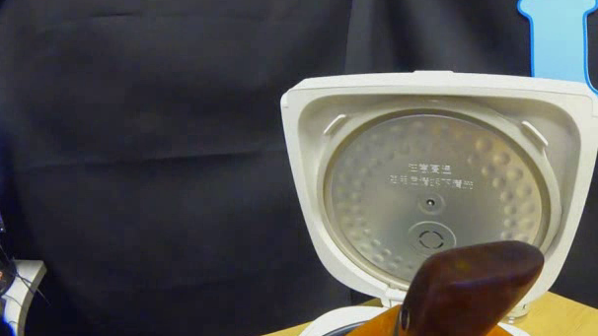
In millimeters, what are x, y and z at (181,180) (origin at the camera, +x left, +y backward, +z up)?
(389, -971, -44)

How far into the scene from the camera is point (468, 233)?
231mm

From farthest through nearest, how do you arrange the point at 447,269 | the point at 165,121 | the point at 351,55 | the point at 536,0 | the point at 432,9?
the point at 165,121 > the point at 351,55 > the point at 432,9 > the point at 536,0 > the point at 447,269

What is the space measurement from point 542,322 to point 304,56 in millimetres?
942

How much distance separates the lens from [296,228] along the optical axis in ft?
3.85

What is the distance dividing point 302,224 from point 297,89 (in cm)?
97.6

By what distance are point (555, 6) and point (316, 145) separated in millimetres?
496

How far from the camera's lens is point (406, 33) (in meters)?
0.63

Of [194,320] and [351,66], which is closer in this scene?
[351,66]

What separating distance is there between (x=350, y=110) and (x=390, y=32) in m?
0.56

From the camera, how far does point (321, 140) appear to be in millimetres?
272

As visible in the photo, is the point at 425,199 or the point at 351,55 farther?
the point at 351,55

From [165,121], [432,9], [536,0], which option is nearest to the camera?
[536,0]

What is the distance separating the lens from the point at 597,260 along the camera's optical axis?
0.35 m

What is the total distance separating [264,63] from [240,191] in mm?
476

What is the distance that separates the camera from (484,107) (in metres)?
0.18

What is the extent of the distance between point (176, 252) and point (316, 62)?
2.667ft

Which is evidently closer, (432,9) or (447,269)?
(447,269)

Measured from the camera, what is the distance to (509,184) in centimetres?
19.5

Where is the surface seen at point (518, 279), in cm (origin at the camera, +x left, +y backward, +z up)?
(-4.7, -5.5, -3.0)

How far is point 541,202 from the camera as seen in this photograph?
18.5 cm

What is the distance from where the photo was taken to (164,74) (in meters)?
0.87

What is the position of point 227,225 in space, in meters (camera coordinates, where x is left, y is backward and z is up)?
(0.260, -1.071, -0.216)
